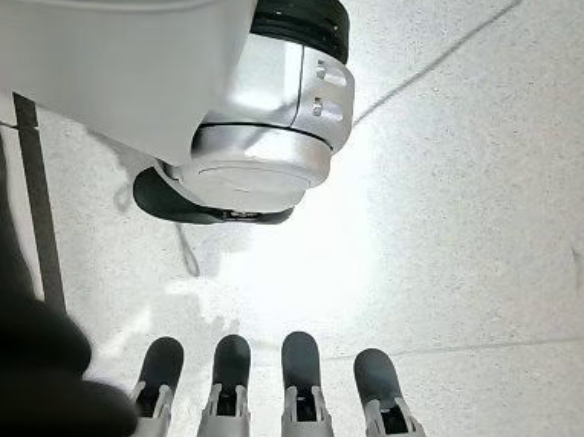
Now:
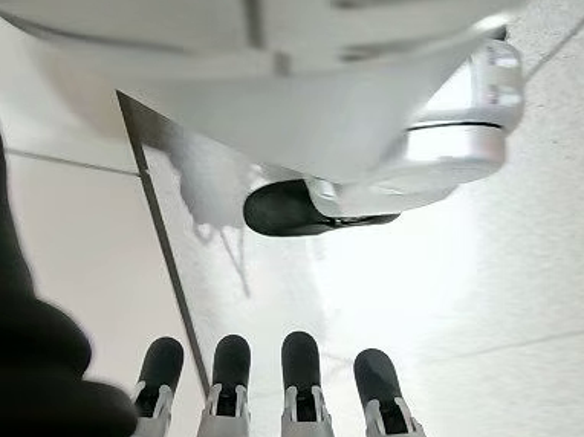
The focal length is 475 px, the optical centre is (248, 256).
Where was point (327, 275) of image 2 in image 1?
[211, 266]
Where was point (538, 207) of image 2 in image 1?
[410, 231]
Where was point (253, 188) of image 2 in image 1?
[148, 166]
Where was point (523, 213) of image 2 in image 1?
[396, 235]
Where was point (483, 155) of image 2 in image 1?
[308, 164]
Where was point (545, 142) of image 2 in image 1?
[424, 173]
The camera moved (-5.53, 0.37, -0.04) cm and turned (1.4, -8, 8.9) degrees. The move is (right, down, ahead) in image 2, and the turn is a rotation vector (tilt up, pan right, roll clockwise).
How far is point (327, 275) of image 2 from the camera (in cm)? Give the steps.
In image 1: (211, 266)
Lens distortion: small
With the camera's turn undone = (211, 266) rotated by (-1.4, 8, -8.9) degrees = (280, 278)
Disparity in x = 280 - 327 = -47 px
Pixels from centre = 280 - 248 = 32 px
Depth = (focal length * move right - pixels from centre * move ahead) / disparity = (475 * (-5.53) - 32 * (-0.04)) / (-47) = (-2626.75 - (-1.28)) / (-47) = -2625.47 / (-47) = 55.9 cm
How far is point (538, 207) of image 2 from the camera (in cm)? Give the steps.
In image 1: (410, 231)
Lens distortion: too large to triangulate
Depth: about 51.9 cm
